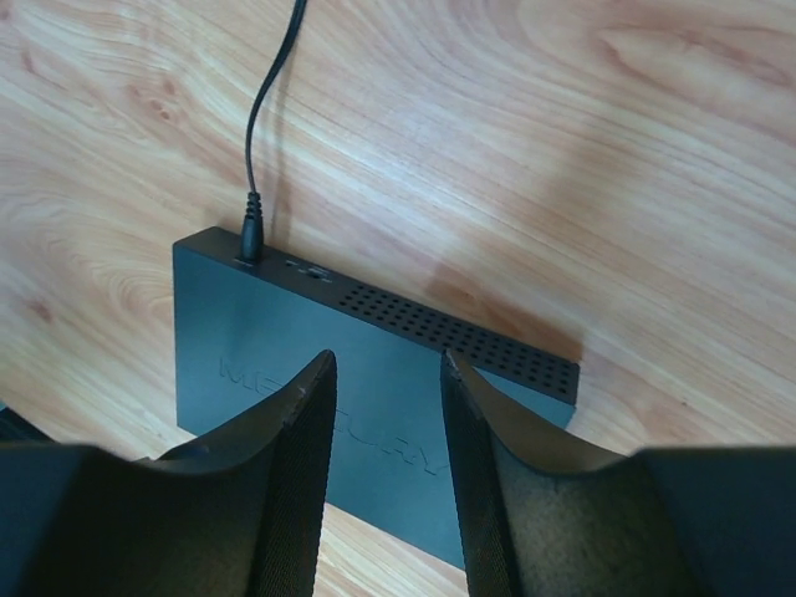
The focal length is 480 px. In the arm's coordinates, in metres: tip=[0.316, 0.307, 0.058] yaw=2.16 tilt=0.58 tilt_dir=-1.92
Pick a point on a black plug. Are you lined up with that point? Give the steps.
Black plug: at (253, 223)
Going straight down, the gripper lands at: (409, 335)
Gap right in the picture: about -0.065 m
Gap up in the picture: about 0.032 m
Picture right, in the arm's axes = (cos(yaw), sin(yaw)) = (cos(2.16), sin(2.16)) = (-0.556, 0.831)
Picture up, in the arm's axes = (-sin(yaw), cos(yaw)) = (-0.831, -0.556)
Move = gap right * picture right + gap up * picture up = -0.065 * (-0.556, 0.831) + 0.032 * (-0.831, -0.556) = (0.010, -0.072) m
Target = tip + move = (0.316, 0.307) + (0.010, -0.072) = (0.326, 0.235) m
Length of the move = sqrt(0.010^2 + (-0.072)^2) = 0.073 m
Lined up (within 0.02 m)? 0.073 >= 0.02, so no
